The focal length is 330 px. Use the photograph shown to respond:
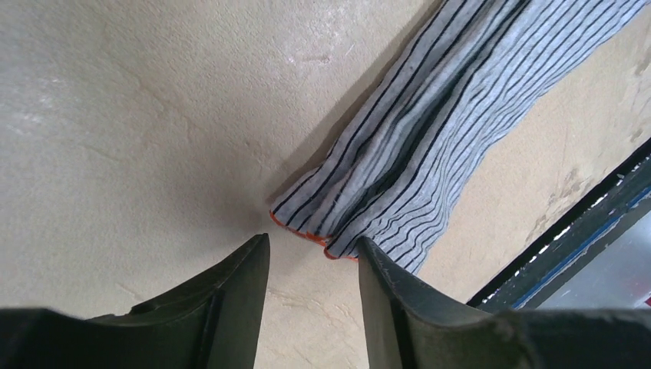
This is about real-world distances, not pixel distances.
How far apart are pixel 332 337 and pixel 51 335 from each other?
22.5cm

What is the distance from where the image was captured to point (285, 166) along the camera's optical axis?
14.4cm

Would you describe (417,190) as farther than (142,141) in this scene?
Yes

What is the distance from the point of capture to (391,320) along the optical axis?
0.07 meters

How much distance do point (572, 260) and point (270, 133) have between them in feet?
1.23

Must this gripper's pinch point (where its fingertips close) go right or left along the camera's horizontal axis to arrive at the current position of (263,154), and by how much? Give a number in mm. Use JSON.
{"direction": "left", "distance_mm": 20}

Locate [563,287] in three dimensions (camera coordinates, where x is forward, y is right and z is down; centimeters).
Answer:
(38.9, 27.7, 12.1)

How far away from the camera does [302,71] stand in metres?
0.12

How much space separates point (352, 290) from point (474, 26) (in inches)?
6.46

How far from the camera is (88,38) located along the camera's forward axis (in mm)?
93

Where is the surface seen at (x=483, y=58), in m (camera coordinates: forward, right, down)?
(0.140, 0.065, -0.054)

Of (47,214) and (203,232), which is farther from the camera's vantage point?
(203,232)

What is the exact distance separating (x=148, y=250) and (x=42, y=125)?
0.06 metres

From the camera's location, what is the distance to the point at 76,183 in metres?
0.11

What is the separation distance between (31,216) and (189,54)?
77mm

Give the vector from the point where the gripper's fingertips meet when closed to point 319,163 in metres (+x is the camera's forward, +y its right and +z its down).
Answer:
(0.002, 0.003, -0.035)

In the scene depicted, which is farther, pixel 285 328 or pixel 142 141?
pixel 285 328

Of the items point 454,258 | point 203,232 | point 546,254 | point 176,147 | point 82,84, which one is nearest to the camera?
point 82,84

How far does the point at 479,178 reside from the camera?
0.21m

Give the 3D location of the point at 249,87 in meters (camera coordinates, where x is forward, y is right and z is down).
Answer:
(0.119, -0.029, -0.035)

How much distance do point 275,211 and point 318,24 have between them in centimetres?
7.7

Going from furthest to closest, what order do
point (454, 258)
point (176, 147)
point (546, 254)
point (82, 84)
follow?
point (546, 254) > point (454, 258) > point (176, 147) > point (82, 84)

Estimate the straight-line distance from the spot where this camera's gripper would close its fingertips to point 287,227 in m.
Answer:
0.01

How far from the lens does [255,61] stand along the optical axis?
0.12 m

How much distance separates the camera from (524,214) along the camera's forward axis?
266mm

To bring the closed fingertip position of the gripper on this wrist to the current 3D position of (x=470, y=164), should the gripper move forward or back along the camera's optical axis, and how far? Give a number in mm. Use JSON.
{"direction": "forward", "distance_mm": 31}

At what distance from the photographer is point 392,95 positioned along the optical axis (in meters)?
0.14
